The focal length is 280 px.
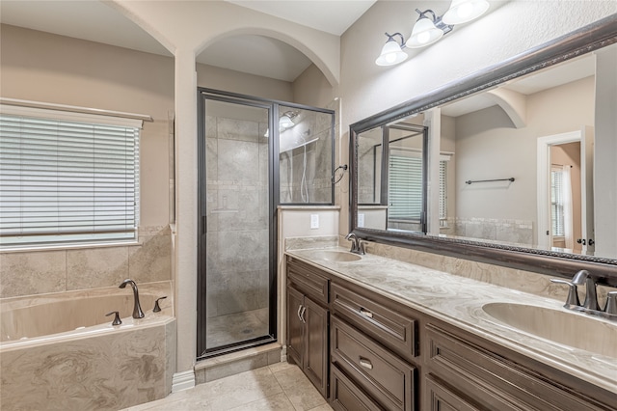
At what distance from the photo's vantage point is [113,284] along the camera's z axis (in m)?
2.66

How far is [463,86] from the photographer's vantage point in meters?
1.49

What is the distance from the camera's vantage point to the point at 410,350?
1.11 meters

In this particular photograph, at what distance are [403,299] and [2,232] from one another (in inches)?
129

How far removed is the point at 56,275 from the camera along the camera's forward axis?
247 centimetres

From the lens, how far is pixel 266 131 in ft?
7.80

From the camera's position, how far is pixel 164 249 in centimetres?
287

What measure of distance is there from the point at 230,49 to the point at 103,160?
167 cm

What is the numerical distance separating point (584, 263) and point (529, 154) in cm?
52

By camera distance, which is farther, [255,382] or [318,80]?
[318,80]

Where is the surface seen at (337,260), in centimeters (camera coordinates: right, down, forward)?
(25, 46, 230)

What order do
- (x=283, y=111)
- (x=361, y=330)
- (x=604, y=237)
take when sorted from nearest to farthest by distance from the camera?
(x=604, y=237) → (x=361, y=330) → (x=283, y=111)

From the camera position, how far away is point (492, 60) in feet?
4.50

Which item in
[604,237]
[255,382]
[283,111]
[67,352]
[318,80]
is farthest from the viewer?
[318,80]

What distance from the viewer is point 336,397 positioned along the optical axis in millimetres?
1616

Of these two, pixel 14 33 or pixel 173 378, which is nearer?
pixel 173 378

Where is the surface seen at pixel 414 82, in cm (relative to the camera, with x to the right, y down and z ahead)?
(70, -81, 182)

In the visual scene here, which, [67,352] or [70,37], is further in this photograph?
[70,37]

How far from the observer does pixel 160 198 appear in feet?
9.45

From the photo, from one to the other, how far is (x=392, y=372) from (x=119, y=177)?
115 inches

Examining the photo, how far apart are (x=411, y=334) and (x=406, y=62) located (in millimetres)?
1696

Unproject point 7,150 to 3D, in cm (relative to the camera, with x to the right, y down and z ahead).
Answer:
(-261, -47, 238)

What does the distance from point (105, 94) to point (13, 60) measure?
69cm
